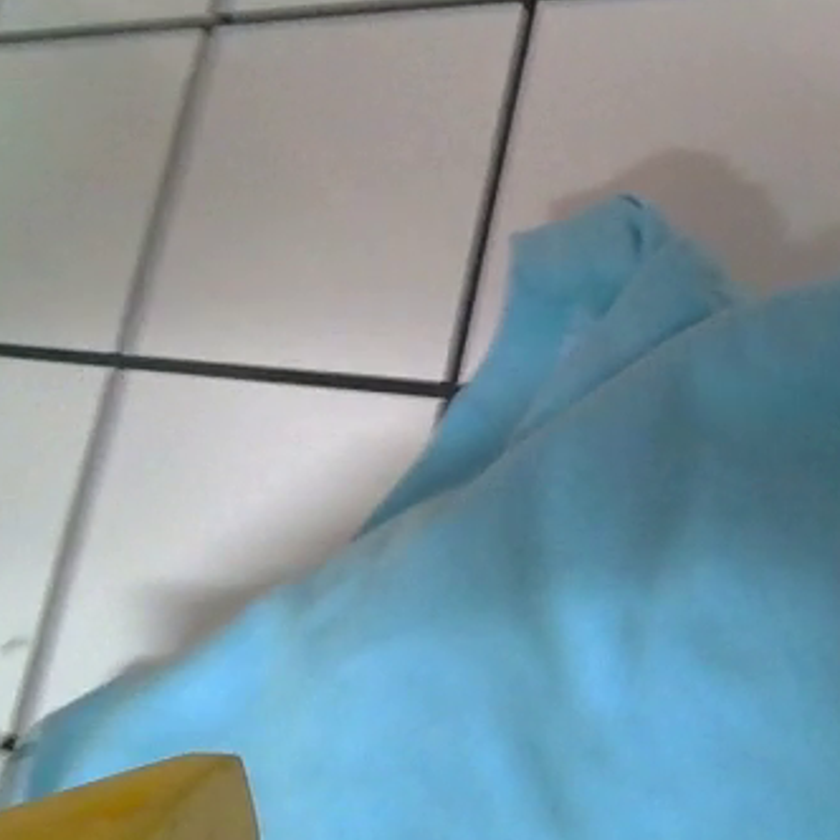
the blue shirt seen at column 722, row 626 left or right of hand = Right
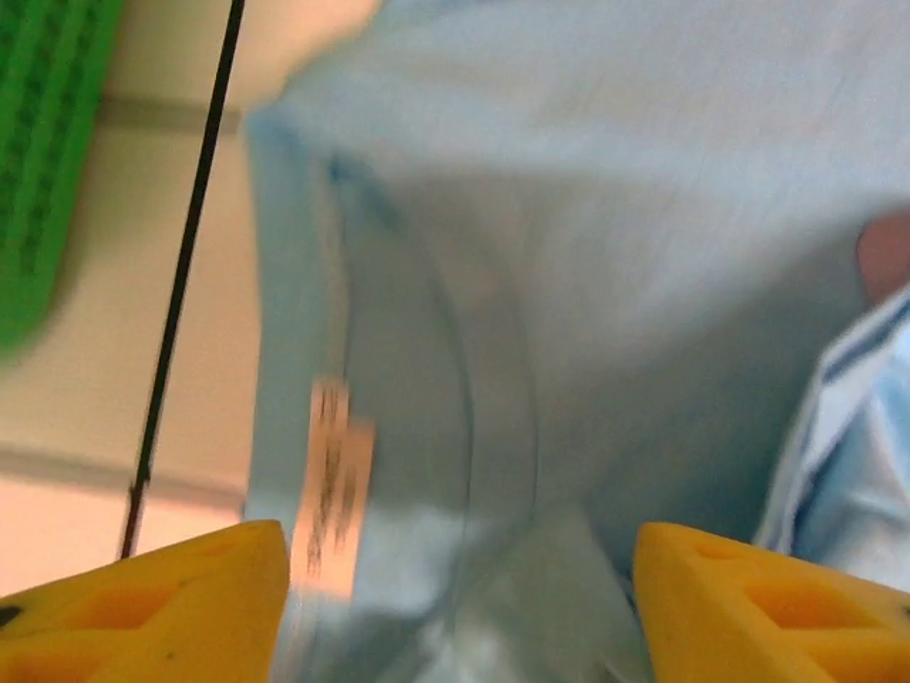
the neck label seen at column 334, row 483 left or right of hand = Left
